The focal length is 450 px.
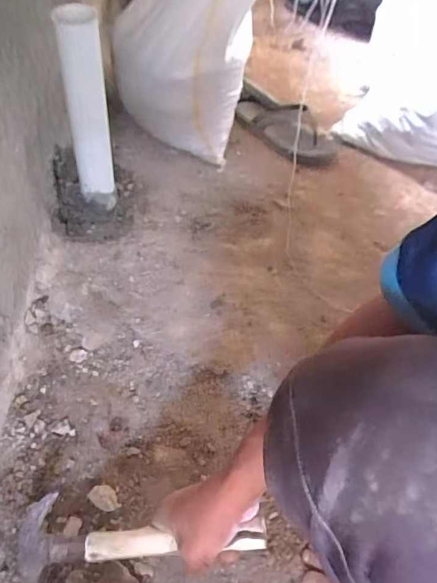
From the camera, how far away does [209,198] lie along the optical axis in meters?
0.930

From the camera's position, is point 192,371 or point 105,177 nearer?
point 192,371

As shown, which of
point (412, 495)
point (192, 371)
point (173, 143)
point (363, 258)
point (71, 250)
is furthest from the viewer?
point (173, 143)

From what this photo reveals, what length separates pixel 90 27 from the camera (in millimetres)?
561

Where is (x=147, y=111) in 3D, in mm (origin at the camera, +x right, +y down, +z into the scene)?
(-142, -349, 914)

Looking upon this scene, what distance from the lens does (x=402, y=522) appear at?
0.193 m

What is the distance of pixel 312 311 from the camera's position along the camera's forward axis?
30.23 inches

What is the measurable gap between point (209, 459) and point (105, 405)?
0.164 metres

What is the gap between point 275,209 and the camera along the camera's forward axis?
0.919 meters

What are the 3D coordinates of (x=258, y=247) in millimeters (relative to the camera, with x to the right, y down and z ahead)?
(72, -79, 857)

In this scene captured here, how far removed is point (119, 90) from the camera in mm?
902

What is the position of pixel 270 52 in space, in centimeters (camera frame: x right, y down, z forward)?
(12.4, -58.9, 120.5)

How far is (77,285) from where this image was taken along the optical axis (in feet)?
2.327

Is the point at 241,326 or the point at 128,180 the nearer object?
the point at 241,326

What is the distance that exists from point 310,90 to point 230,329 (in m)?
0.677

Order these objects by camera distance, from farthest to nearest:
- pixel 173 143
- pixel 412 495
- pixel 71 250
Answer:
pixel 173 143
pixel 71 250
pixel 412 495

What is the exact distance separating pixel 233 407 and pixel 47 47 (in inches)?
23.90

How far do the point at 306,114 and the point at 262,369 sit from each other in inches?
23.20

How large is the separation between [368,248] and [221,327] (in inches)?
13.09

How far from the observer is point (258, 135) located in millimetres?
1017

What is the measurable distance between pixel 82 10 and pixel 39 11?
0.136 m

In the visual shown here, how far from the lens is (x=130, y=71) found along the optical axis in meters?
0.850

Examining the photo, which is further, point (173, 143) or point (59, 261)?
point (173, 143)
